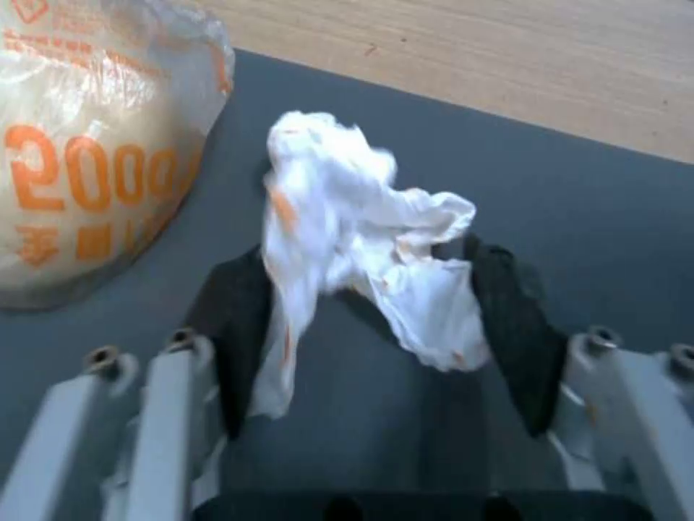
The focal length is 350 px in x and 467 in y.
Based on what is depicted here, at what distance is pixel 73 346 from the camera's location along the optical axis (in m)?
0.10

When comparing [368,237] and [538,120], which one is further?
[538,120]

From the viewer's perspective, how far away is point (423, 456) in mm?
103

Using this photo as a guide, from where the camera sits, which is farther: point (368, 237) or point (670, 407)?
point (368, 237)

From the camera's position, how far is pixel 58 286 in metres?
0.10

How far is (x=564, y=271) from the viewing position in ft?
0.46

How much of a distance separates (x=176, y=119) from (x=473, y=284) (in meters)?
0.10

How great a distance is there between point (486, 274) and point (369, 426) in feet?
0.16

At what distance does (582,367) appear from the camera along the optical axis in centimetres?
7.6

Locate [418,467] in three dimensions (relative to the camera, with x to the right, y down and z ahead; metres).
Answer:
(0.020, 0.045, 0.101)

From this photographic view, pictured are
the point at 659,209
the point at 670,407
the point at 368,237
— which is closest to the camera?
the point at 670,407

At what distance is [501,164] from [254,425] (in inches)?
5.45

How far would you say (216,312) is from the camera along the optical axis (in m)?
0.09

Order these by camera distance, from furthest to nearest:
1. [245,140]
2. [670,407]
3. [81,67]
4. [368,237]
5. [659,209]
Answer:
[659,209] > [245,140] > [368,237] > [81,67] > [670,407]

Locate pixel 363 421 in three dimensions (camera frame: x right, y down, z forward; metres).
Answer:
(0.004, 0.036, 0.104)

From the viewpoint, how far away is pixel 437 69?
0.681 feet

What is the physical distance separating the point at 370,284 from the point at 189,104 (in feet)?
0.23

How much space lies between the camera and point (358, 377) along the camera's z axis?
10.9 cm

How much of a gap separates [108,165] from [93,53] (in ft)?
0.07

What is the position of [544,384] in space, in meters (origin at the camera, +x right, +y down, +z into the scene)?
(0.047, 0.022, 0.084)

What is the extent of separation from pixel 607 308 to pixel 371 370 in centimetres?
9.8

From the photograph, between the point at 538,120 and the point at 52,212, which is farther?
the point at 538,120

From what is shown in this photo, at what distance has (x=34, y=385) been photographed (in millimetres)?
92
